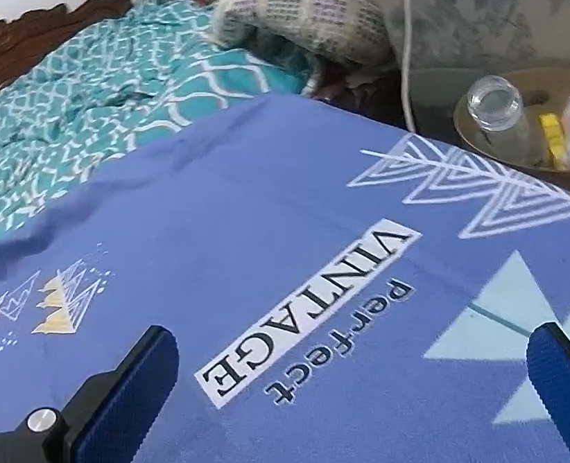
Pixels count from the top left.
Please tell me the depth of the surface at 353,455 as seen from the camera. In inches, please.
7.1 inches.
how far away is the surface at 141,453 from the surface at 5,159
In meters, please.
They're about 1.295 meters apart.
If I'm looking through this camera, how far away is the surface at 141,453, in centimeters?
I'd say 22.2 centimeters.
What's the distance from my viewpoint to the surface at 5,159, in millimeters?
I'd estimate 1157 millimeters.
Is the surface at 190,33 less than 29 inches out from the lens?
no
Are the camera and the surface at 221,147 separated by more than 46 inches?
no
